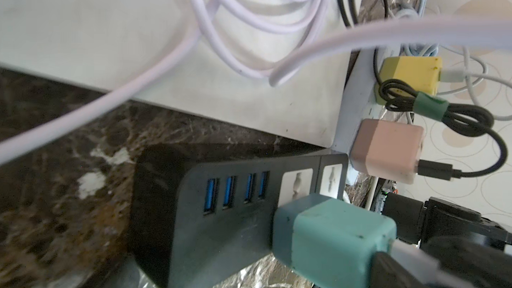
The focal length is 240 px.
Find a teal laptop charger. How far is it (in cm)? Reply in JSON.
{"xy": [332, 249], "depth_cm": 9.8}
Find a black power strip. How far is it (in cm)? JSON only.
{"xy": [207, 231], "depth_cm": 8.9}
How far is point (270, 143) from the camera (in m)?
0.160
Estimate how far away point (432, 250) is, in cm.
9.5
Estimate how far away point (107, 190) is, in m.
0.088
